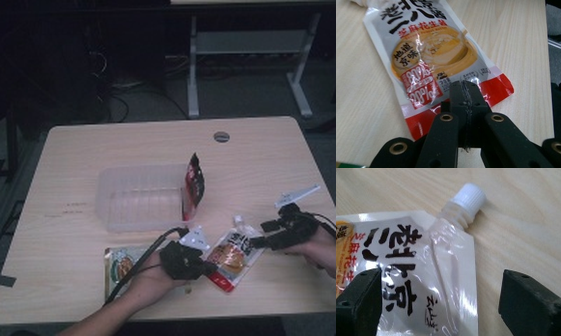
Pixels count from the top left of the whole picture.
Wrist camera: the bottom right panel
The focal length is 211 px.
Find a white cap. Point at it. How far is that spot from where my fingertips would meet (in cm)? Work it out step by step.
Where the fingertips would meet: pixel (437, 279), depth: about 11.2 cm
White cap: pixel (467, 199), depth: about 12.8 cm
Forward = object depth - fingertip depth = 12.8 - 11.2 = 1.6 cm
Right of the fingertips: about 2.0 cm
Down from the fingertips: about -4.8 cm
Total distance = sqrt(forward^2 + right^2 + down^2) = sqrt(1.6^2 + 2.0^2 + (-4.8)^2) = 5.4 cm
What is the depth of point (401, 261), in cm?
12.1
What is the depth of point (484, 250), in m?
0.128
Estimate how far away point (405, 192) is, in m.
0.163
